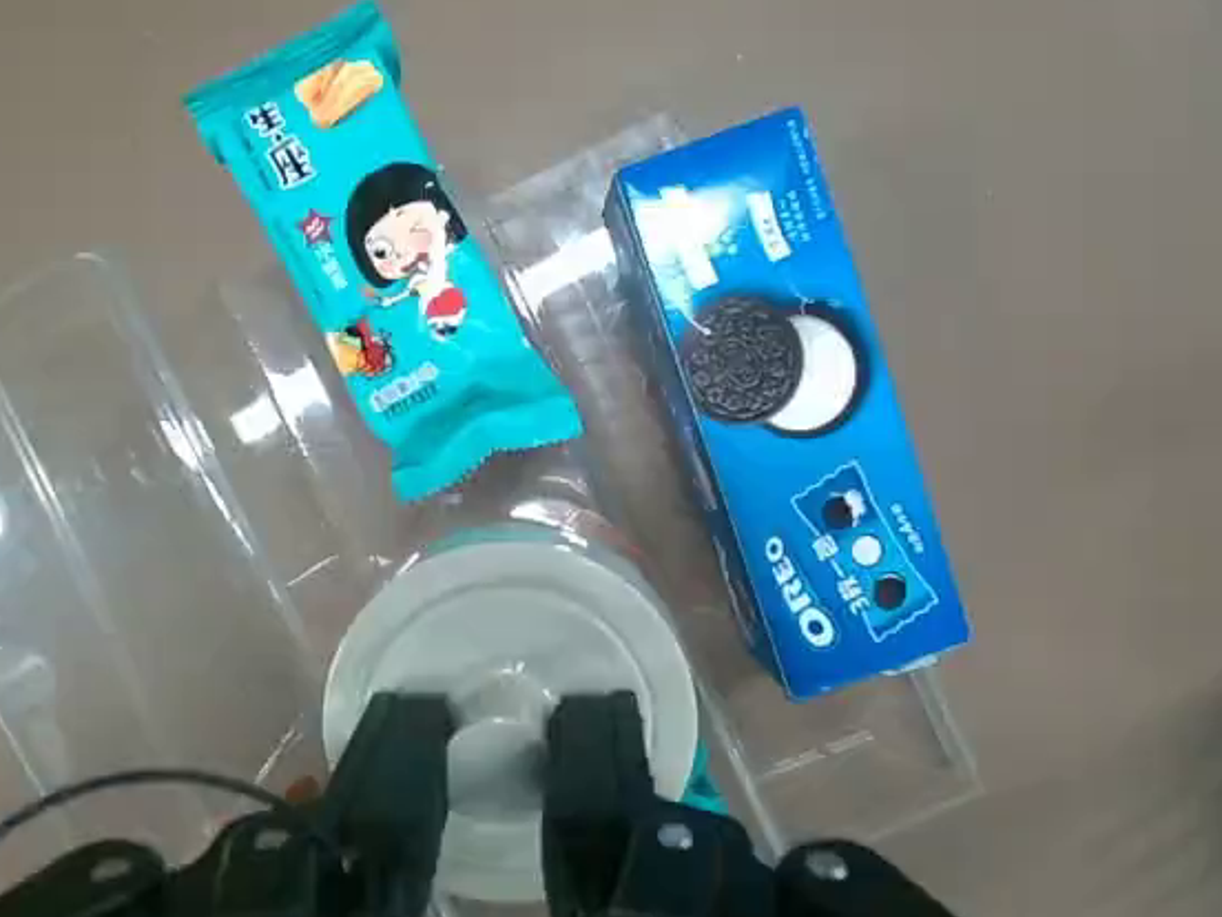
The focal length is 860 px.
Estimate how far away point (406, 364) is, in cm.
21.8
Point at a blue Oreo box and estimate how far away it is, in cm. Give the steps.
Position in the image: (764, 355)
Edge pixels: (693, 143), (872, 674)
Span in pixels = √((872 - 693)² + (674 - 143)²) = 560 px
Real span ≈ 17.2 cm
Distance = focal length · real span / span in pixels = 860 · 17.2 / 560 = 26.4 cm
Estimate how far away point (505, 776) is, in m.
0.152
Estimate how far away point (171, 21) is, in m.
0.329
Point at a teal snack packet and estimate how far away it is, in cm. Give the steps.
Position in the image: (313, 129)
Edge pixels: (279, 49), (484, 459)
Span in pixels = √((484 - 279)² + (459 - 49)²) = 458 px
Real span ≈ 11.9 cm
Distance = focal length · real span / span in pixels = 860 · 11.9 / 458 = 22.3 cm
